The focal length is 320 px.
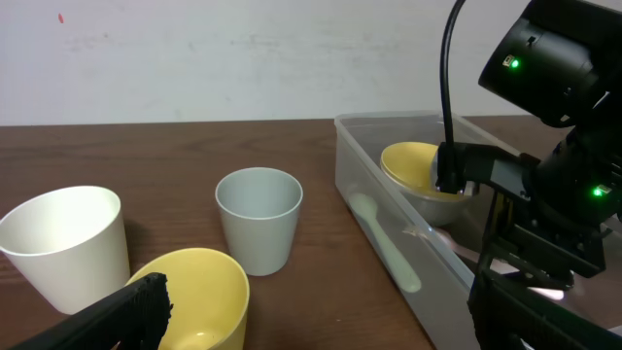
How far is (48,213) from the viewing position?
0.255 meters

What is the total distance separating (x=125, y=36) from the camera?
480 mm

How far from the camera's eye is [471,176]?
241 mm

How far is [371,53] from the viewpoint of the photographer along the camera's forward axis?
0.581 m

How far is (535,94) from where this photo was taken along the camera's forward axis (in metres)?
0.195

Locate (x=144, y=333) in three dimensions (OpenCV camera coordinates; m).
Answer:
(-0.045, 0.042, 0.083)

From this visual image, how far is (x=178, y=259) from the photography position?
21.6 centimetres

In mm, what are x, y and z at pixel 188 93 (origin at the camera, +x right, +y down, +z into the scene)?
(-219, -143, 549)

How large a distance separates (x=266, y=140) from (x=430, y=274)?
1.232ft

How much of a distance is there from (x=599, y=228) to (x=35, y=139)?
0.687 meters

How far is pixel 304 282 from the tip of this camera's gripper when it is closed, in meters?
0.222

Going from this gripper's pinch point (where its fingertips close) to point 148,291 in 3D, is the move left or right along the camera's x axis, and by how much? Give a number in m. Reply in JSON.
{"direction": "left", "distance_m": 0.044}

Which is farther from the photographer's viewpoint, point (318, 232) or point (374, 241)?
point (318, 232)

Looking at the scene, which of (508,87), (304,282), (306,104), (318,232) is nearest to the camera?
(508,87)

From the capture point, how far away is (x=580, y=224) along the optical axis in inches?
8.06

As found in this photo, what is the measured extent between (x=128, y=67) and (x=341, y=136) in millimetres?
382

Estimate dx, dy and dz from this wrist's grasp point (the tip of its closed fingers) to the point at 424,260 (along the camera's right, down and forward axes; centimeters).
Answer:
(8.6, 3.1, 14.5)

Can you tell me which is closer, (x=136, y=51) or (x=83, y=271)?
(x=83, y=271)

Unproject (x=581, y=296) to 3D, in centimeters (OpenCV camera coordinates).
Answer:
(26.2, 11.8, 30.5)

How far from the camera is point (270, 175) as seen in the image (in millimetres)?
310

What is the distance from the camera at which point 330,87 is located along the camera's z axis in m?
0.602

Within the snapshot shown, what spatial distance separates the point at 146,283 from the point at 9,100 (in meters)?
0.614

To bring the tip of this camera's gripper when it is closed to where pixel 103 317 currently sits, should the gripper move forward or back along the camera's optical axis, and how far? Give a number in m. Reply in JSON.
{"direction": "back", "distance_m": 0.028}

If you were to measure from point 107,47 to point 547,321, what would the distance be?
23.66 inches

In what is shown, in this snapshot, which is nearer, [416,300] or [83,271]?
[83,271]

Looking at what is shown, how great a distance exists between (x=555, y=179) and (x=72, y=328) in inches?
10.19

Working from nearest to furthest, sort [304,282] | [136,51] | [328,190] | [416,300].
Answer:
1. [416,300]
2. [304,282]
3. [328,190]
4. [136,51]
